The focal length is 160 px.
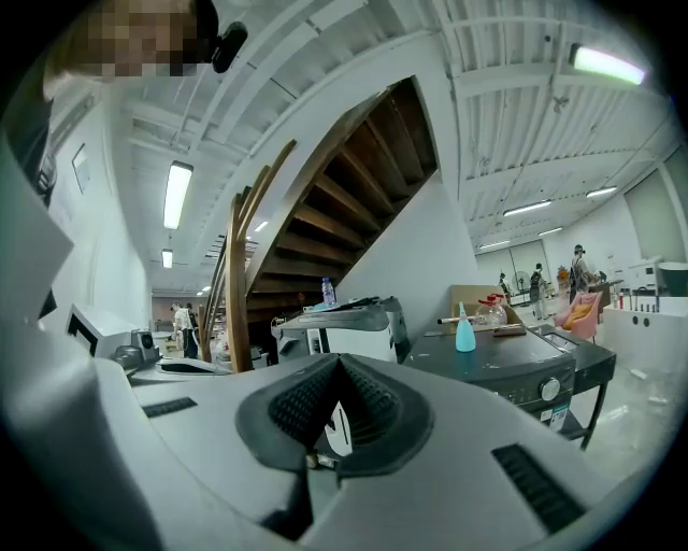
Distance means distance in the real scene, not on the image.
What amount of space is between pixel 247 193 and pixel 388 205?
5.160 feet

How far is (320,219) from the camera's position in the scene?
140.4 cm

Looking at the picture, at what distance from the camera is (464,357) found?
491mm

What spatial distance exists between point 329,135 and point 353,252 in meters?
1.502

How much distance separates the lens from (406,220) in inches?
77.40

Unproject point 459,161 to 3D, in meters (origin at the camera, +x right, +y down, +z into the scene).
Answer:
(1.307, -1.247, 1.403)

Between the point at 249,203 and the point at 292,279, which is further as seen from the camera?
the point at 292,279

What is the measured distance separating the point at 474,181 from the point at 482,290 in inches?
73.49

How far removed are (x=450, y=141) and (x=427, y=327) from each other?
2019 mm

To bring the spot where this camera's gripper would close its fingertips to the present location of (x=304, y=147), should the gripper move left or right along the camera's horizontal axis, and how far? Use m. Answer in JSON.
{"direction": "left", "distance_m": 0.327}

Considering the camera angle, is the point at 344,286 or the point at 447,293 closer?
the point at 447,293

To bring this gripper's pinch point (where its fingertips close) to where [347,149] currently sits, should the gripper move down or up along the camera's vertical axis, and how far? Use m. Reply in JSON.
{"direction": "up", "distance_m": 0.986}

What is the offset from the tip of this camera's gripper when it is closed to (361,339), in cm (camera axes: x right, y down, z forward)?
(8.8, 27.9, 64.1)

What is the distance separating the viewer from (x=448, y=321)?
984mm

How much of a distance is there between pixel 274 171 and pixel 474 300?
7.453ft

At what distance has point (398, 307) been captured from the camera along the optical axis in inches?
62.84

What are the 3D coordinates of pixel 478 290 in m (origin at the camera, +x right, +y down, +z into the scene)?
(1.477, 0.207, 1.477)

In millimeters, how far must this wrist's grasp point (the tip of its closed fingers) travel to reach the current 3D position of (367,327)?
720

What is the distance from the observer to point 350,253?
2.214 meters

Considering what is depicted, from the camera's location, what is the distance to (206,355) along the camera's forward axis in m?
2.221

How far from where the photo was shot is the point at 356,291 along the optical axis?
2.225 metres

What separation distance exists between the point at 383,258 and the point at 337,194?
110.5 centimetres

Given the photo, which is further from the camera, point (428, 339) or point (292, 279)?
point (292, 279)

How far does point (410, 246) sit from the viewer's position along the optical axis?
1.931 m

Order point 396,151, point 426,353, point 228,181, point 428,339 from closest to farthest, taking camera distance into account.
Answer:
point 426,353 < point 428,339 < point 396,151 < point 228,181

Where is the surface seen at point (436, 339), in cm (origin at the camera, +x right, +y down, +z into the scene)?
(51.4, 38.2, 79.3)

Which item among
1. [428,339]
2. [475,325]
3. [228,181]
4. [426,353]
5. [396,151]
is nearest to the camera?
[426,353]
